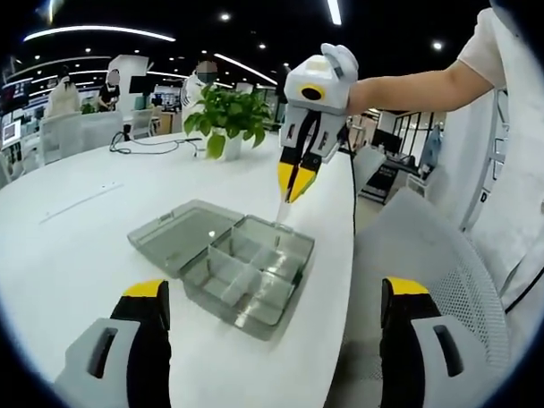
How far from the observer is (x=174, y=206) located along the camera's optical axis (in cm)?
35.9

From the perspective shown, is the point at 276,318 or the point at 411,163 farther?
the point at 411,163

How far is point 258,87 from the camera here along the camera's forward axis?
4.841 meters

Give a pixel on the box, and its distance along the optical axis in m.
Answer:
(248, 276), 0.199 m

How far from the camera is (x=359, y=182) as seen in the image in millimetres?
1148

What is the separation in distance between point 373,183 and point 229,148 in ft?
8.920

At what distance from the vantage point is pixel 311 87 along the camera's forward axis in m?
0.163

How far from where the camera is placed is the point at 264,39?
2970 mm

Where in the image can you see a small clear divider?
[280, 213]

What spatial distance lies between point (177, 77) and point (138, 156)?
520.8cm

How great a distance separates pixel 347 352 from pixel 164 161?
726 millimetres

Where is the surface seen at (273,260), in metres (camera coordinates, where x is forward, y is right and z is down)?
(0.278, 0.002, 0.087)

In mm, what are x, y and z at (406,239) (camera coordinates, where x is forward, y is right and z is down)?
(243, 216, 58)

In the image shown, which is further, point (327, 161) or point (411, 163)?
point (411, 163)

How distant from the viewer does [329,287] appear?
9.70 inches

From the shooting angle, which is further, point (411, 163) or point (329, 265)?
point (411, 163)

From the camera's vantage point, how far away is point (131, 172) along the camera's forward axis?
46.1 cm

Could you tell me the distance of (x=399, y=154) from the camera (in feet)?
9.549

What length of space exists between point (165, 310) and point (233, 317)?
12.9 cm
